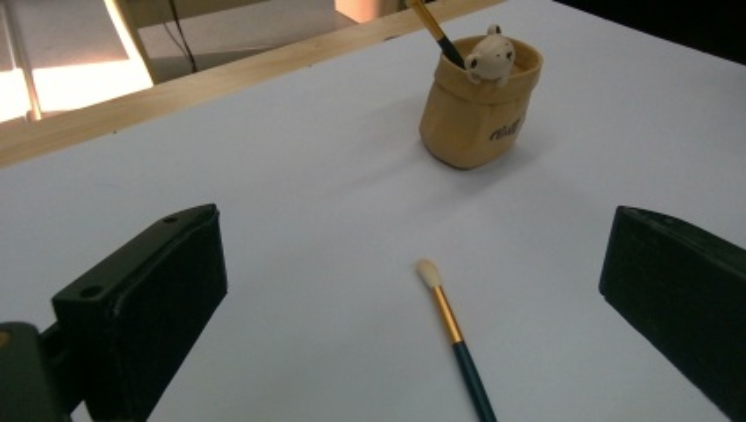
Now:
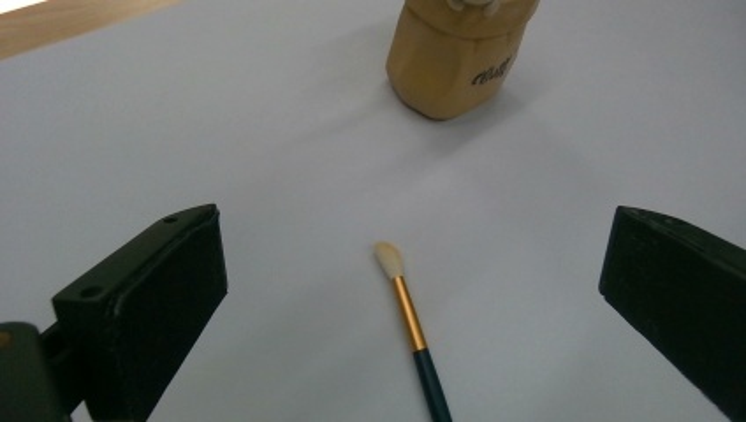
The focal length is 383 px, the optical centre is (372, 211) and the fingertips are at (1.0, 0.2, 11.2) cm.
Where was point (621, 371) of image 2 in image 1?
[634, 370]
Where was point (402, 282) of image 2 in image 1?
[440, 290]
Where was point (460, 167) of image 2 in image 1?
[484, 204]
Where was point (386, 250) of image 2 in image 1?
[426, 266]
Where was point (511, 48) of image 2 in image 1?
[519, 111]
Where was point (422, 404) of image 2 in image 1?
[463, 389]
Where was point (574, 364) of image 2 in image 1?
[592, 362]
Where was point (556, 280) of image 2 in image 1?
[570, 292]
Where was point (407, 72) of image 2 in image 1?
[436, 132]
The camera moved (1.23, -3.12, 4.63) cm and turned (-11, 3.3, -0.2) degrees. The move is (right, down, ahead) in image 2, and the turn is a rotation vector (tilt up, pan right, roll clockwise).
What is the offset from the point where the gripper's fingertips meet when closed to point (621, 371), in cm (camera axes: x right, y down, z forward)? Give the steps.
In image 1: (634, 370)
Lens distortion: small
Without the rotation = (634, 370) rotated by (11, -3.3, 0.2) degrees = (589, 286)
Parallax in y = 286 - 371 = -85 px
Pixels from centre = 286 - 211 = 75 px
Depth = (focal length * move down - pixels from centre * move ahead) / parallax = (383 * (-3.12) - 75 * 4.63) / (-85) = (-1194.96 - 347.25) / (-85) = -1542.21 / (-85) = 18.1 cm
Right of the camera ≈ 11.9 cm
Down from the camera ≈ 7.7 cm
Offset = (right, down, depth) - fingertips = (11.9, 7.7, 18.1) - (1.0, 0.2, 11.2) = (10.9, 7.5, 6.9) cm
Between the fingers? no
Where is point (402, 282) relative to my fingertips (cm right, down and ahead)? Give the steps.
In image 1: (440, 290)
Lens distortion: small
Without the rotation = (440, 290) rotated by (11, -3.3, 0.2) degrees = (416, 215)
Parallax in y = 215 - 282 = -67 px
Pixels from centre = 215 - 211 = 4 px
Depth = (focal length * move down - pixels from centre * move ahead) / parallax = (383 * (-3.12) - 4 * 4.63) / (-67) = (-1194.96 - 18.52) / (-67) = -1213.48 / (-67) = 18.1 cm
Right of the camera = (x - centre x) * depth / focal length = (402 - 372) * 18.1 / 383 = 1.4 cm
Down from the camera = (y - centre y) * depth / focal length = (282 - 211) * 18.1 / 383 = 3.4 cm
Offset = (right, down, depth) - fingertips = (1.4, 3.4, 18.1) - (1.0, 0.2, 11.2) = (0.4, 3.2, 6.9) cm
Between the fingers? no
